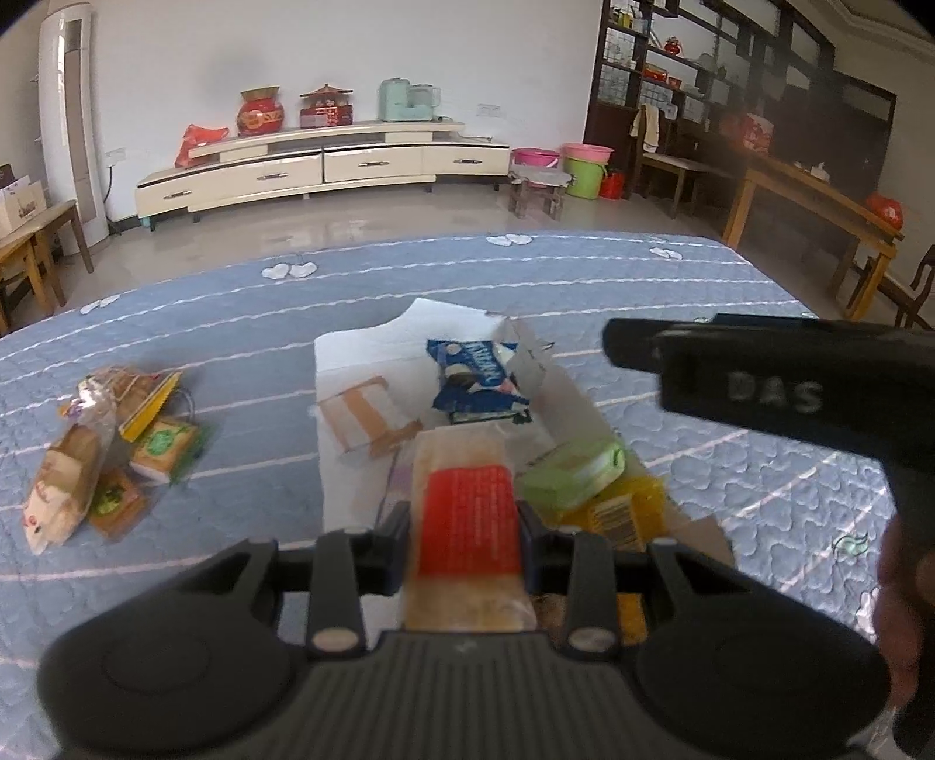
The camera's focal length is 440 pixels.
1. If you measured from the camera, would the red label at pixel column 468, row 521 or the blue cookie packet at pixel column 478, row 383 be closer?
A) the red label
B) the blue cookie packet
A)
2. check: width of the red label at pixel column 468, row 521 < 50 mm?
A) No
B) Yes
B)
3. I'm wondering how far the blue cookie packet at pixel column 478, row 383 is from the red label at pixel column 468, row 521.
A) 446 mm
B) 152 mm
C) 261 mm
B)
